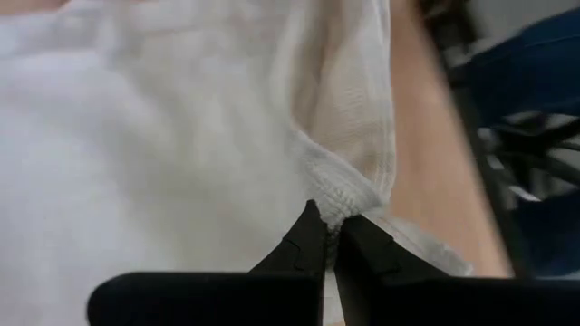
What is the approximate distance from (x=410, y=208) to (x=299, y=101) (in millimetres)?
117

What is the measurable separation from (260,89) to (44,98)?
0.159 meters

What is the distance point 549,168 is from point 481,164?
3.473ft

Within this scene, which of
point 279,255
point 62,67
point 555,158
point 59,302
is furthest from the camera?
point 555,158

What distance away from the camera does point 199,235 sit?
19.6 centimetres

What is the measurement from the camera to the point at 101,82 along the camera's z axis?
0.730 ft

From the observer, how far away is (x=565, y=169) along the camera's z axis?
1005mm

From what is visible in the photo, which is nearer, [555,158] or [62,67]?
[62,67]

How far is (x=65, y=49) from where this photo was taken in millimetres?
229

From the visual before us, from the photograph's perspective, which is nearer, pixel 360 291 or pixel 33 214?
pixel 360 291

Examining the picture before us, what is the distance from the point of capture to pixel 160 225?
0.195 meters

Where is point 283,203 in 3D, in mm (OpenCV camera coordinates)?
(-7, 27, 208)

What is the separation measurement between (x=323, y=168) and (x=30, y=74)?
246 mm

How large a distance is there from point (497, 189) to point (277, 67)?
7.94 inches

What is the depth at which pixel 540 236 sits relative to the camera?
53.6 cm

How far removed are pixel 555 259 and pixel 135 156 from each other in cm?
69.0

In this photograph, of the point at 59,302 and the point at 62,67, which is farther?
the point at 62,67

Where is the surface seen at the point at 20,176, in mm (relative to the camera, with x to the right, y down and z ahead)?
(-183, 7, 196)

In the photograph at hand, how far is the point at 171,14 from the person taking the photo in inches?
9.83

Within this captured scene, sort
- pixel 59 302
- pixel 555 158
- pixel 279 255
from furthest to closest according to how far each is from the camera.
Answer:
1. pixel 555 158
2. pixel 59 302
3. pixel 279 255

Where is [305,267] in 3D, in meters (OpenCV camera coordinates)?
(0.003, 0.021, 0.061)

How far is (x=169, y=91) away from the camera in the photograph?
22.6cm

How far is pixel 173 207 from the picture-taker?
0.654 ft
